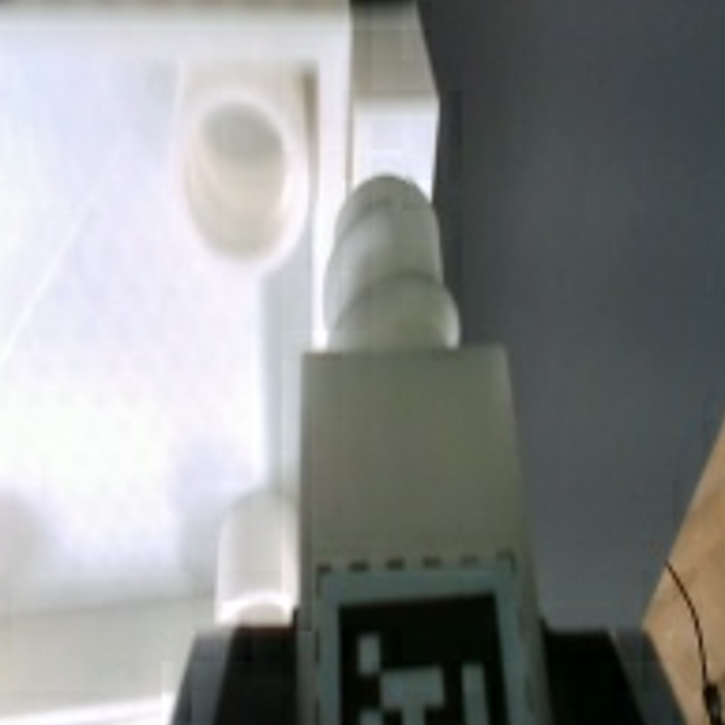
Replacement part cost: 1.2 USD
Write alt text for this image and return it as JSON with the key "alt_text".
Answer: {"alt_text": "Pale part with a rounded, ridged tip next to a white piece with a round opening, on a dark grey surface"}
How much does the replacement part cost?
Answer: 1.2 USD
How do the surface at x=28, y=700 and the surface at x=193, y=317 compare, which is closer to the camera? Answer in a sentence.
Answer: The surface at x=193, y=317 is nearer.
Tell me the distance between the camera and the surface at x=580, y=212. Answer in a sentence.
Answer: I'd say 19.7 cm.
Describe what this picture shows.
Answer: A close, slightly blurry view shows a pale block-like part with a ridged rounded end and a black-and-white square marker, beside a bright white piece with a round socket, over a dark grey surface.
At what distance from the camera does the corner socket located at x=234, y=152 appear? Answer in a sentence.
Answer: It's roughly 15.4 cm from the lens.
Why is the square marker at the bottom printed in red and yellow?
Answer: It isn't; the marker is black and white.
